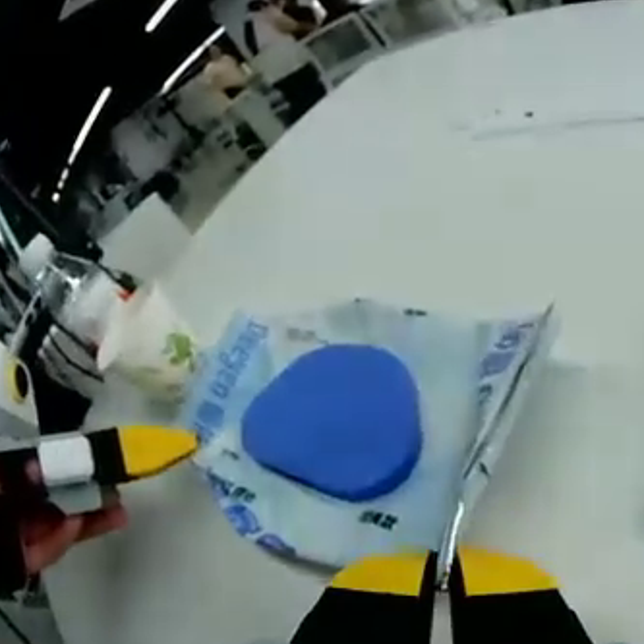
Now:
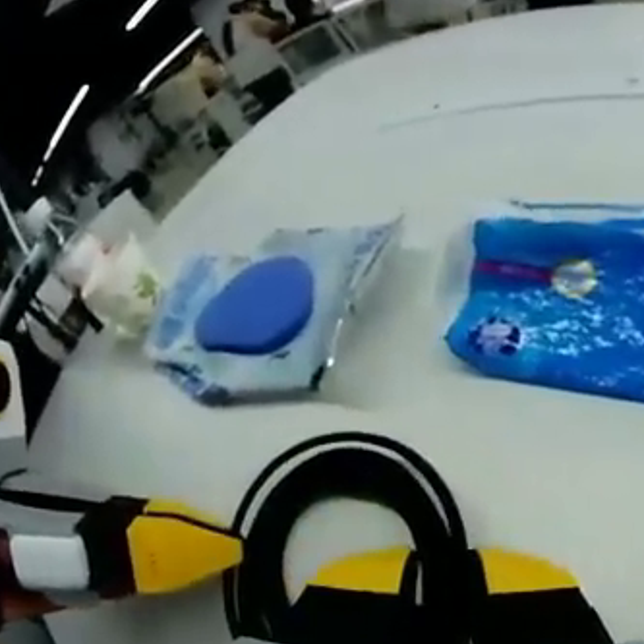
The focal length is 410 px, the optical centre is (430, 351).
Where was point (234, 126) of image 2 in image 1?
[265, 125]
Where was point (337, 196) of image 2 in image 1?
[426, 231]
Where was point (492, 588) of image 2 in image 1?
on the gripper
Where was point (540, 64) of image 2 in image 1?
[638, 67]
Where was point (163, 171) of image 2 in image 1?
[191, 169]
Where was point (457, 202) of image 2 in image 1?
[612, 263]
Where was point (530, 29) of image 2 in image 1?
[602, 24]
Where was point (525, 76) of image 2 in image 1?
[627, 81]
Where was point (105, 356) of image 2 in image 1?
[133, 413]
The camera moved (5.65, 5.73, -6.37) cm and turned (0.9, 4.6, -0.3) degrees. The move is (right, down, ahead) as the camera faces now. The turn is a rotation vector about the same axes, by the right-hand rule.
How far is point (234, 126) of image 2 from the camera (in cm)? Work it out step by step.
In image 1: (265, 125)
Lens distortion: too large to triangulate
Estimated depth ≈ 313.8 cm
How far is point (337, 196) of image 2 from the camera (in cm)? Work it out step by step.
In image 1: (426, 231)
Lens distortion: too large to triangulate
Estimated depth ≈ 32.6 cm
